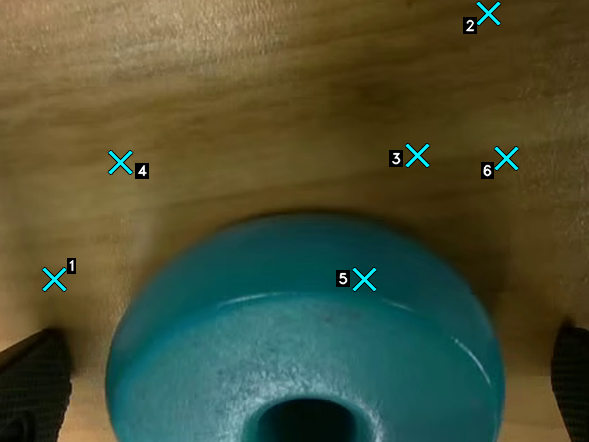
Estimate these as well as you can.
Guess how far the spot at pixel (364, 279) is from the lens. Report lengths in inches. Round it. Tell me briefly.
It's 3 inches away.
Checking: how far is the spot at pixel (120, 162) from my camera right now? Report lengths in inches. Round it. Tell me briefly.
The camera is 3 inches from the spot at pixel (120, 162).
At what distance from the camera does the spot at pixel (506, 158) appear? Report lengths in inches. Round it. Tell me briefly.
Roughly 3 inches.
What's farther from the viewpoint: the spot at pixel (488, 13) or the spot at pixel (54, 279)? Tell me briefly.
The spot at pixel (54, 279), by depth.
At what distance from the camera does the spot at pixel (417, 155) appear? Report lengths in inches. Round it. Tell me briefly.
Somewhere near 3 inches.
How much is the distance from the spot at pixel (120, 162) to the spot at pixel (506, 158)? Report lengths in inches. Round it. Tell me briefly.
It comes to 2 inches.
